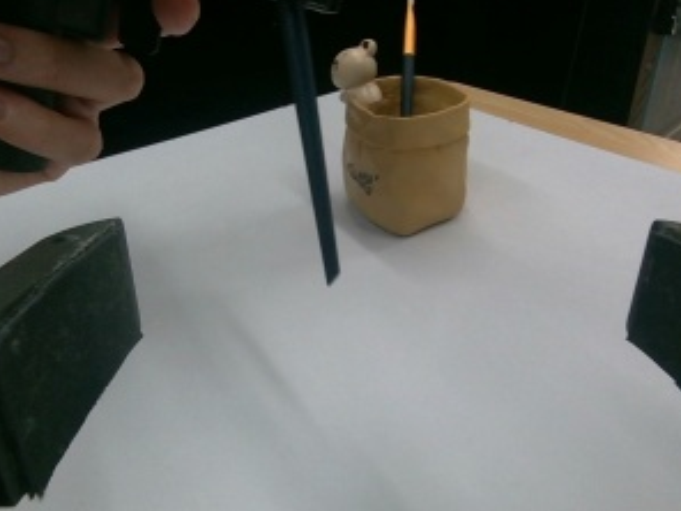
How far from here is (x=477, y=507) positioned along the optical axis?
168 millimetres

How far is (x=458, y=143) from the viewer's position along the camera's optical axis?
0.283m

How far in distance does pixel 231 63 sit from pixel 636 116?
3.796ft

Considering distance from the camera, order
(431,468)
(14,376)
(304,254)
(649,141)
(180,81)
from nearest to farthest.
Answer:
(14,376), (431,468), (304,254), (649,141), (180,81)

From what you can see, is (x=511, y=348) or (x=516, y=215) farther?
(x=516, y=215)

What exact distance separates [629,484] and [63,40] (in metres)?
0.249

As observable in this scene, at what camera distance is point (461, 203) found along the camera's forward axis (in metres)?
0.314

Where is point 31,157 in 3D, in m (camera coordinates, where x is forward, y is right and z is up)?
(0.193, -0.118, 0.037)

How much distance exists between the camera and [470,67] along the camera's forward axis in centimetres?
141.5

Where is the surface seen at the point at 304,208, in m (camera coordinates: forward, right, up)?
(0.351, -0.024, 0.033)

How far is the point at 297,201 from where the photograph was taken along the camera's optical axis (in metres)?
0.360

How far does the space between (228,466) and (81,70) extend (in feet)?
0.509

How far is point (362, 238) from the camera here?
0.312 m

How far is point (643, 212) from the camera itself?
0.995 ft

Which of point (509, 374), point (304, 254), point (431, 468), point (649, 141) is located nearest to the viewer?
point (431, 468)

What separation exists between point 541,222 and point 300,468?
21.0 centimetres

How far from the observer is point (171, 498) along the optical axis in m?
0.183

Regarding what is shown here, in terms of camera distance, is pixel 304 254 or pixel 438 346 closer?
pixel 438 346

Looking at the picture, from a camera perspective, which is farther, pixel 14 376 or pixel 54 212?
pixel 54 212

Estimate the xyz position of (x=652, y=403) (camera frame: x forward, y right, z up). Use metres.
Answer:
(0.194, 0.124, -0.059)

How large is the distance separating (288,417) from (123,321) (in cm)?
13.2

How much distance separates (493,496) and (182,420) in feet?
0.415

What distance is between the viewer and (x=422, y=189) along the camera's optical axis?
0.950ft
